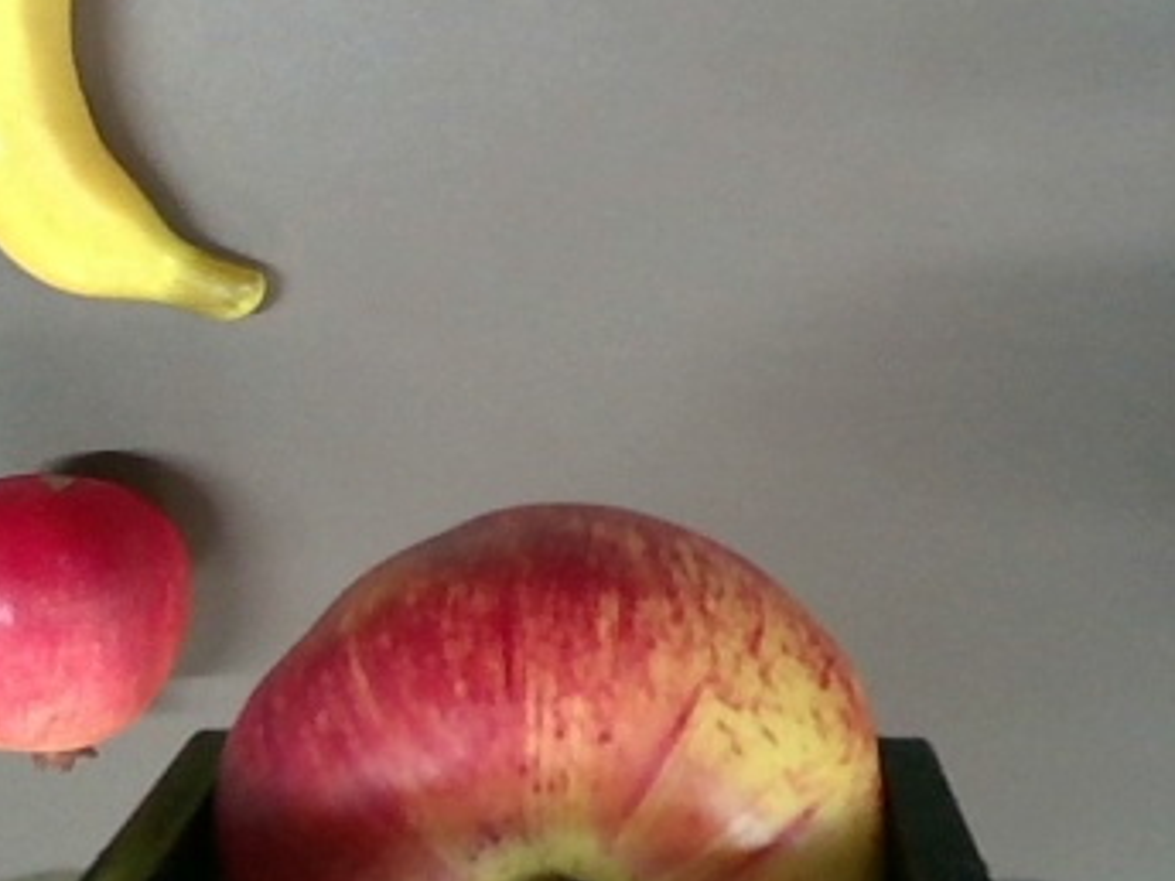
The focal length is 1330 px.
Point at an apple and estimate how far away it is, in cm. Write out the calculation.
Pixel: (551, 790)
Opposite edges: (216, 817), (879, 817)
Span in pixels = 879 - 216 = 663 px
Physical span ≈ 6.7 cm
Depth = focal length · physical span / span in pixels = 1330 · 6.7 / 663 = 13.4 cm
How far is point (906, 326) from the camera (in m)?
0.38
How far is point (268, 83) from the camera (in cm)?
37.1
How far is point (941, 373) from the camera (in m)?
0.38
